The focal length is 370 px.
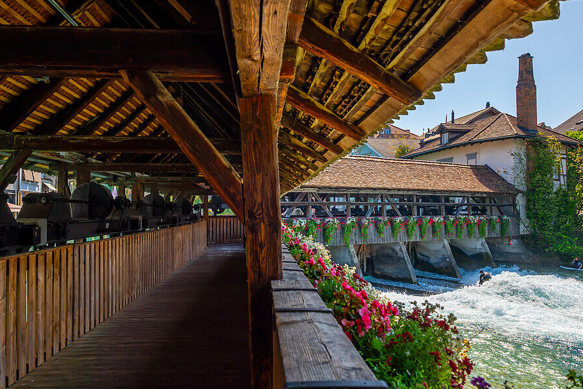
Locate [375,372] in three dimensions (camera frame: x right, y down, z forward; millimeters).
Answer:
(385, 819, 1694)

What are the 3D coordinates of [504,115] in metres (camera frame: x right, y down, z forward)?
(13.72, -5.09, 24.46)

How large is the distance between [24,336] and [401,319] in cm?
310

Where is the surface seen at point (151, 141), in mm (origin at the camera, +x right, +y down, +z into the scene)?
(-2266, -849, 5833)

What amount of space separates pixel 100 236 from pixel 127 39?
4353 mm

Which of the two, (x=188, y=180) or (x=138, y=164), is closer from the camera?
(x=138, y=164)

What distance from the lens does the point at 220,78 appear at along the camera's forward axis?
2.34 m

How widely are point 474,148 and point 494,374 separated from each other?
1860 cm

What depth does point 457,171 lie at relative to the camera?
2031 centimetres

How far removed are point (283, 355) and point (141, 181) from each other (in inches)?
418

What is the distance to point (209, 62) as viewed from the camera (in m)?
2.23

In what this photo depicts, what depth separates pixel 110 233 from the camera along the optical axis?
5.84 meters

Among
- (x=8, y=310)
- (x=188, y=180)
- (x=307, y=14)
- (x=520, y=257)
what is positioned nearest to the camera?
(x=307, y=14)

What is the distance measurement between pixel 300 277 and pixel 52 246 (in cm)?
365

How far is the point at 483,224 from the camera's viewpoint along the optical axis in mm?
18379

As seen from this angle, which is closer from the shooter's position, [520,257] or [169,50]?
[169,50]

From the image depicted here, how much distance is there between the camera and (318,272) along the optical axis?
3.22m

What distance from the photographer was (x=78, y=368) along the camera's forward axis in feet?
10.4

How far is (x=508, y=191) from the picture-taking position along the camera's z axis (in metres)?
20.0

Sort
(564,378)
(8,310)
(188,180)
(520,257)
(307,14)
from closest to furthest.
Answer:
(307,14) → (8,310) → (564,378) → (188,180) → (520,257)

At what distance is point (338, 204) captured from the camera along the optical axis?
14653 millimetres

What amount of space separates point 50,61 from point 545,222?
23.9 meters
